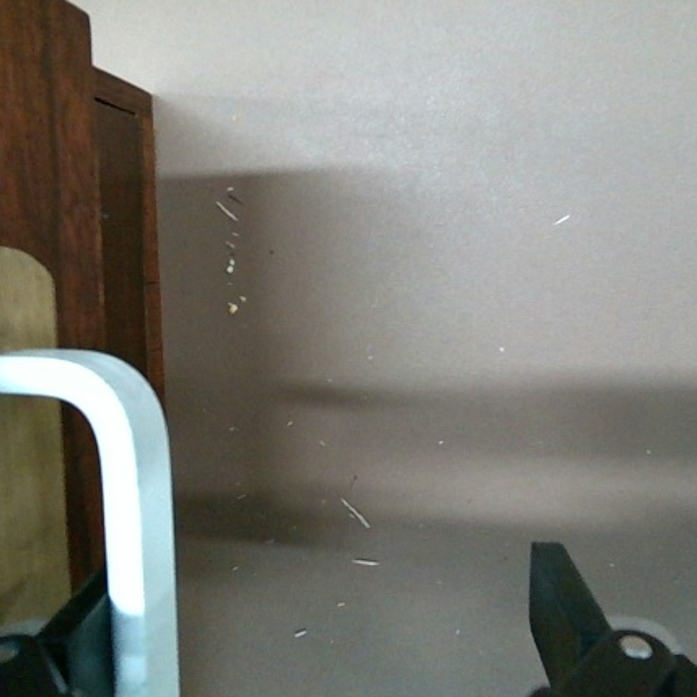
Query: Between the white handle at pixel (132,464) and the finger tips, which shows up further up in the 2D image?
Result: The white handle at pixel (132,464).
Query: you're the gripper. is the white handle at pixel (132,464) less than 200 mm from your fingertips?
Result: Yes.
